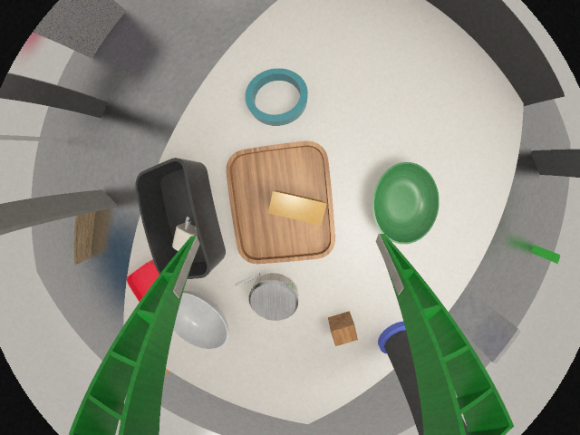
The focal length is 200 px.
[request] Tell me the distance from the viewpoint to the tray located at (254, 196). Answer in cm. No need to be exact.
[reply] 31
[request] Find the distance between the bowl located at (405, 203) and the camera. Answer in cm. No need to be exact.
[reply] 30
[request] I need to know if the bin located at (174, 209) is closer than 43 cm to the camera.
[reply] Yes.
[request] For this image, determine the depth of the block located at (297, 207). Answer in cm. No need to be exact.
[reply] 27
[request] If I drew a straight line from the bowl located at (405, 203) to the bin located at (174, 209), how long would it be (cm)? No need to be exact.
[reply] 42
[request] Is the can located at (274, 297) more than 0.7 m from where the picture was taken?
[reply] No.
